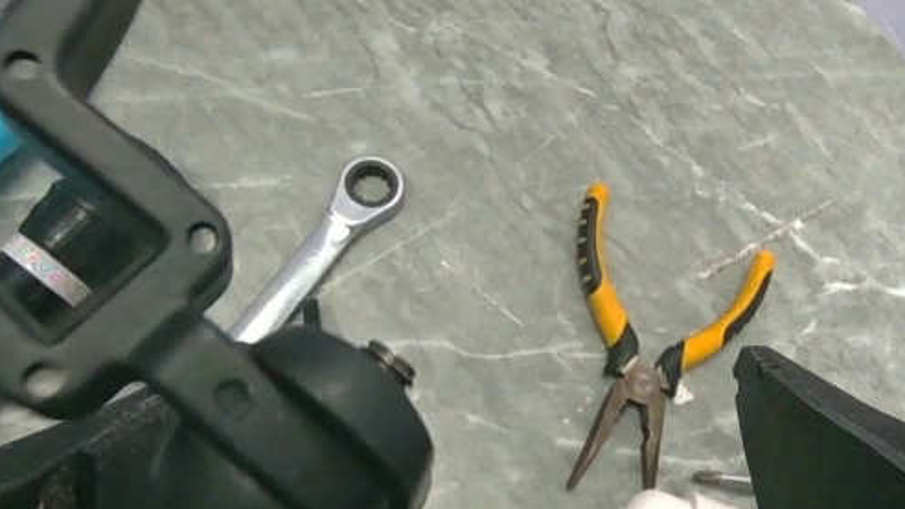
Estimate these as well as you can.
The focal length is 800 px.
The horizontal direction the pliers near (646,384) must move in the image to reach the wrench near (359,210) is left.
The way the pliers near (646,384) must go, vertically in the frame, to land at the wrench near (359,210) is up.
